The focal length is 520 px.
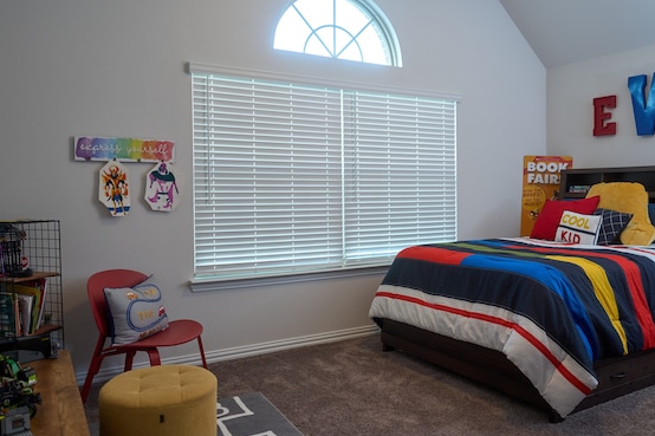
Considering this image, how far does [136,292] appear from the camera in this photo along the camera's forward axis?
286cm

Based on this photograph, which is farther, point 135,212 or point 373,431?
point 135,212

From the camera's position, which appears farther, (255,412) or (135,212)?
(135,212)

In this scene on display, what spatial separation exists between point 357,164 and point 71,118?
199 cm

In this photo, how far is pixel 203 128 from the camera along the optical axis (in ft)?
11.3

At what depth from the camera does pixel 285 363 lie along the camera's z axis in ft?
11.3

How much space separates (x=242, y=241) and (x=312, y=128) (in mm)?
979

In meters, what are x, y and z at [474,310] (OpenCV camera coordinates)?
(0.80, 0.50, 2.84)

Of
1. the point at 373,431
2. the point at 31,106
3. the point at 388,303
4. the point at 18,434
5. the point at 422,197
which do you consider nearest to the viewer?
the point at 18,434

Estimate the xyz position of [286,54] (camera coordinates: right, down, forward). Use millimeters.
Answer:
(-290, -1164, 3705)

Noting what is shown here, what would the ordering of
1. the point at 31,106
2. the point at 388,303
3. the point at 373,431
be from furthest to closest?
the point at 388,303, the point at 31,106, the point at 373,431

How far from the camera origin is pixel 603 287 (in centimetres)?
267

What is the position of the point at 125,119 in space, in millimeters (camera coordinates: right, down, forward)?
(-1228, -599, 3186)

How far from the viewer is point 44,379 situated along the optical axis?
2.17 meters

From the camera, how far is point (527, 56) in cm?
495

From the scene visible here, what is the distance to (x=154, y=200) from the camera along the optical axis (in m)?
3.25

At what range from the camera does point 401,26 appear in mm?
4189

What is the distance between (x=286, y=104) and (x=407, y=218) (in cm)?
137

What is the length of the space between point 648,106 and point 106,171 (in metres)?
4.13

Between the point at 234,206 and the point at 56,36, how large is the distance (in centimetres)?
145

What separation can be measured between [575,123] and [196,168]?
3523 millimetres

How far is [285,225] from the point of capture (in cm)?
374

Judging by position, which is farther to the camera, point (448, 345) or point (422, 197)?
point (422, 197)
